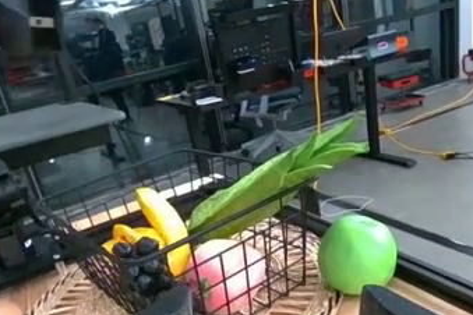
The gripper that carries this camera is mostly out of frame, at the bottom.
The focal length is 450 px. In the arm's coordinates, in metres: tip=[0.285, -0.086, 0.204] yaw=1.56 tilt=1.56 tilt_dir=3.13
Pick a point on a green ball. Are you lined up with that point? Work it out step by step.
Green ball: pixel (357, 254)
Spot straight below the gripper: below the image
Gap right in the image ≈ 0.079 m
Gap up in the image ≈ 0.310 m
Image right, in the arm's axes = (cos(yaw), sin(yaw)) = (cos(1.56), sin(1.56)) = (0.011, 1.000)
Image up, in the arm's axes = (-sin(yaw), cos(yaw)) = (-1.000, 0.011)
Move = gap right × image right + gap up × image up = 0.079 × (0.011, 1.000) + 0.310 × (-1.000, 0.011) = (-0.309, 0.082) m
Goal = tip + move = (0.285, -0.086) + (-0.309, 0.082) = (-0.024, -0.004) m
Distance to move = √((-0.309)² + 0.082²) = 0.320 m
Lined up (within 0.02 m)? 0.320 ≥ 0.02, so no
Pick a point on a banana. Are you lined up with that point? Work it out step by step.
Banana: pixel (158, 226)
Spot straight below the gripper: below the image
Gap right in the image ≈ -0.133 m
Gap up in the image ≈ 0.411 m
Image right, in the arm's axes = (cos(yaw), sin(yaw)) = (cos(1.56), sin(1.56)) = (0.011, 1.000)
Image up, in the arm's axes = (-sin(yaw), cos(yaw)) = (-1.000, 0.011)
Move = gap right × image right + gap up × image up = -0.133 × (0.011, 1.000) + 0.411 × (-1.000, 0.011) = (-0.412, -0.128) m
Goal = tip + move = (0.285, -0.086) + (-0.412, -0.128) = (-0.127, -0.214) m
Distance to move = √((-0.412)² + (-0.128)²) = 0.431 m
Lined up (within 0.02 m)? 0.431 ≥ 0.02, so no
